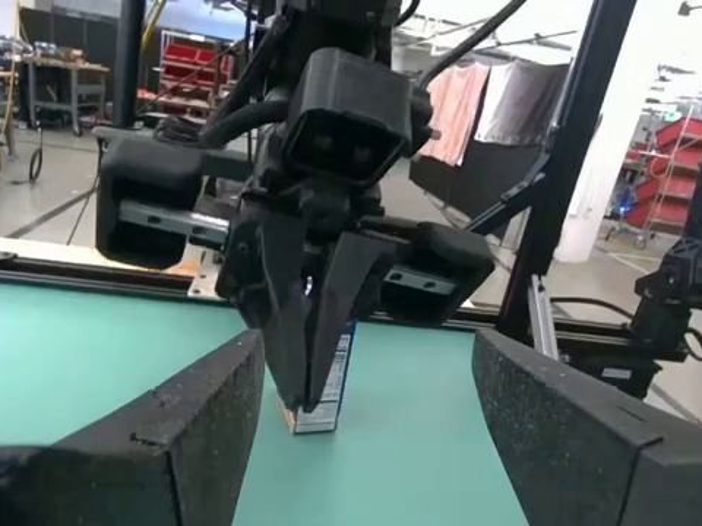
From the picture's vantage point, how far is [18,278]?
0.563 meters

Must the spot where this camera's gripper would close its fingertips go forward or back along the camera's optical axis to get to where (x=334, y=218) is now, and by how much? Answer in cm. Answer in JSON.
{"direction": "forward", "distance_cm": 11.1}

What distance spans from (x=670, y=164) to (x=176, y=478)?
6151 mm

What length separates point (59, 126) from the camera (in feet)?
16.879

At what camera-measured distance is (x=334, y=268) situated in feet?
0.684

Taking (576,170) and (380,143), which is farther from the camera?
(576,170)

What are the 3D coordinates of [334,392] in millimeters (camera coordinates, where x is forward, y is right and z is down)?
(409, -15, 112)

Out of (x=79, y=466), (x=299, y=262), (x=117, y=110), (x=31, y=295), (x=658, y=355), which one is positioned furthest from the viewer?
(x=117, y=110)

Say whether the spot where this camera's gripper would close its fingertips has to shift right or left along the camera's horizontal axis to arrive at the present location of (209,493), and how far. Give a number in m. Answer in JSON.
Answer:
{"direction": "left", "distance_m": 0.026}

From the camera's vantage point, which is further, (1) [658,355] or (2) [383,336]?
(1) [658,355]

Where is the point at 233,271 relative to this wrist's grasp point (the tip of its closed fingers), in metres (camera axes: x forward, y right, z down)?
(0.104, -0.058, -0.016)

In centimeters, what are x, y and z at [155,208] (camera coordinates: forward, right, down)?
(20.4, -8.6, -2.4)

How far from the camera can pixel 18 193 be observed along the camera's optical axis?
358.5 cm

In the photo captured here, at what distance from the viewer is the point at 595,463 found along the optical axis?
67mm

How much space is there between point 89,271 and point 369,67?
0.555 meters

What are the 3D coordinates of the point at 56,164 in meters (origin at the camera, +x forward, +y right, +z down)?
(4.511, -2.912, -0.975)

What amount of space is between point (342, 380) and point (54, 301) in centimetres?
37.2

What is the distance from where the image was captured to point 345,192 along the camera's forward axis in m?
0.228

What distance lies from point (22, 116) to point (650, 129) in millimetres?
6720

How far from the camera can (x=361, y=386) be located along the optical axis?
0.499 m

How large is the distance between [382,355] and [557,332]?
0.299 m

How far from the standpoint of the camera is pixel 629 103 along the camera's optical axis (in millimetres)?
3994

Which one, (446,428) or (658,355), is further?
(658,355)

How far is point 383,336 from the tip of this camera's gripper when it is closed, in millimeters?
512

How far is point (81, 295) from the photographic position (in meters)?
0.566

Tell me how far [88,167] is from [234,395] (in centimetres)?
533.3

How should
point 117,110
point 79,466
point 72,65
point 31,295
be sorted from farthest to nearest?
point 72,65
point 117,110
point 31,295
point 79,466
